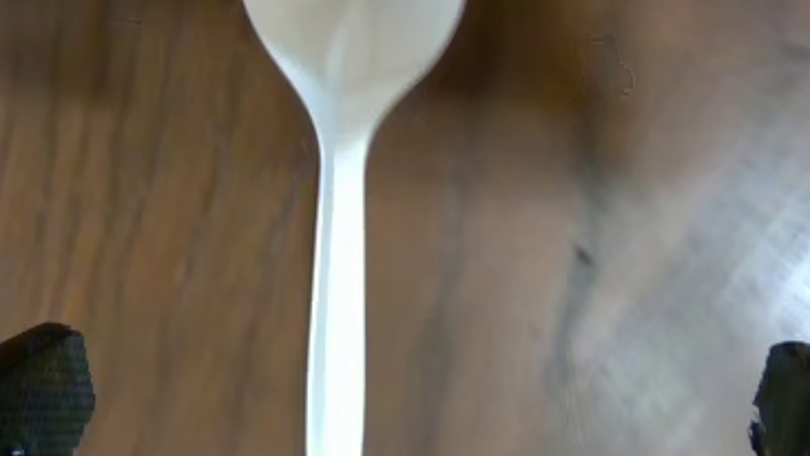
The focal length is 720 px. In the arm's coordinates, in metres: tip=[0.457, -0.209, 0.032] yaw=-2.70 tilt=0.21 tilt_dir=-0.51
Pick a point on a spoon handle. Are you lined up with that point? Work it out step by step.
Spoon handle: pixel (339, 277)
Spot straight below the gripper: (445, 264)
Error right in the picture ≈ -0.020 m
Error up in the picture ≈ -0.004 m
Picture right, in the arm's axes = (cos(yaw), sin(yaw)) = (cos(-2.70), sin(-2.70)) = (-0.904, -0.427)
Picture up, in the arm's axes = (-sin(yaw), cos(yaw)) = (0.427, -0.904)
Move = error right × picture right + error up × picture up = -0.020 × (-0.904, -0.427) + (-0.004) × (0.427, -0.904) = (0.016, 0.012) m
Target = tip + move = (0.457, -0.209) + (0.016, 0.012) = (0.473, -0.197) m
Distance to move = √(0.016² + 0.012²) = 0.02000 m
Lined up (within 0.02 m)? 0.02000 ≥ 0.02, so no
